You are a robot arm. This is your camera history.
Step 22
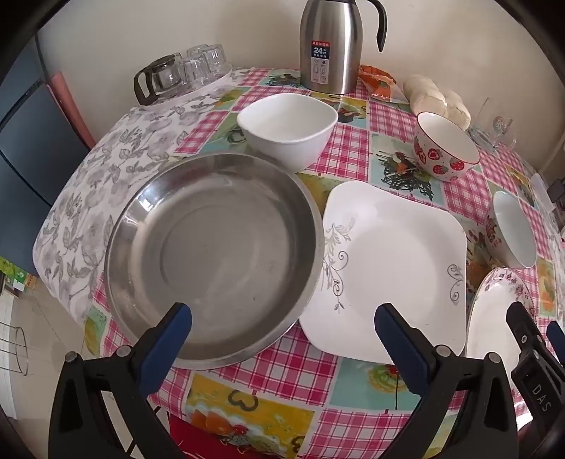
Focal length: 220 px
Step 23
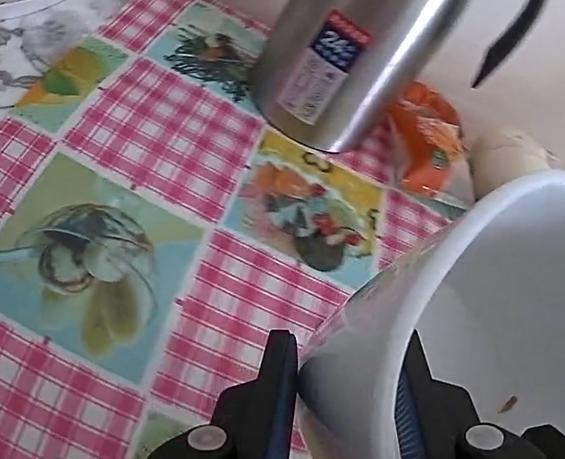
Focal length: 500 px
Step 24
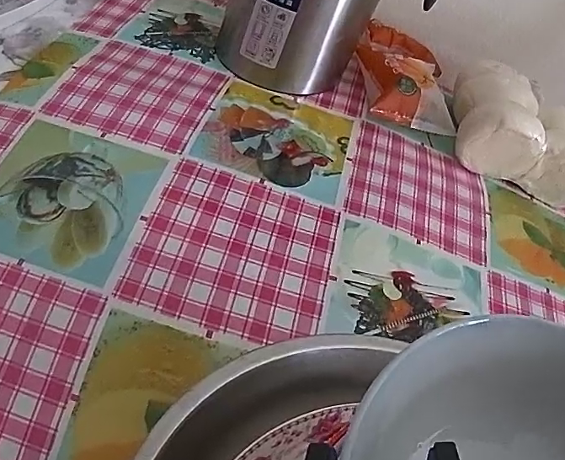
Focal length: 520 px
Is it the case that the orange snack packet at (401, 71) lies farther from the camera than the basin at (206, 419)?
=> Yes.
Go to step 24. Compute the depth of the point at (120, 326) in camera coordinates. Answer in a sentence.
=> The distance from the camera to the point at (120, 326) is 27.1 cm.
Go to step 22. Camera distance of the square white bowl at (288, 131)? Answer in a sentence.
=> The square white bowl at (288, 131) lies at roughly 28.7 cm from the camera.
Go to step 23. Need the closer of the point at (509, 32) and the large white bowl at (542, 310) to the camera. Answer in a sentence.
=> From the camera's viewpoint, the closer of the point at (509, 32) and the large white bowl at (542, 310) is the large white bowl at (542, 310).
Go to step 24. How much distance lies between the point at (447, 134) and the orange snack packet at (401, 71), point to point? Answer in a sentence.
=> distance from the point at (447, 134) to the orange snack packet at (401, 71) is roughly 8.5 cm
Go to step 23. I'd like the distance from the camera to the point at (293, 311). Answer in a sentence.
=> The distance from the camera to the point at (293, 311) is 31.6 cm.
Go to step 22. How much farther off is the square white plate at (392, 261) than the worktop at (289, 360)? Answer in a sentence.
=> The range offset of the square white plate at (392, 261) beyond the worktop at (289, 360) is 3.1 cm.
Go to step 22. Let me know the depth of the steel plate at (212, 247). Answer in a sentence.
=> Looking through the camera, the steel plate at (212, 247) is about 21.8 cm away.
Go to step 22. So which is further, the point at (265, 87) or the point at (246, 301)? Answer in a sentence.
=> Ranking the point at (265, 87) and the point at (246, 301) by depth, the farther comes out as the point at (265, 87).
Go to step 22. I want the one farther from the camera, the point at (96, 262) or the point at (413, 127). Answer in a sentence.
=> Depth comparison of the point at (96, 262) and the point at (413, 127): the farther is the point at (413, 127).
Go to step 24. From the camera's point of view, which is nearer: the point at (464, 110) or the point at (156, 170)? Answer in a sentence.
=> Of the point at (464, 110) and the point at (156, 170), the shallower in depth is the point at (156, 170).
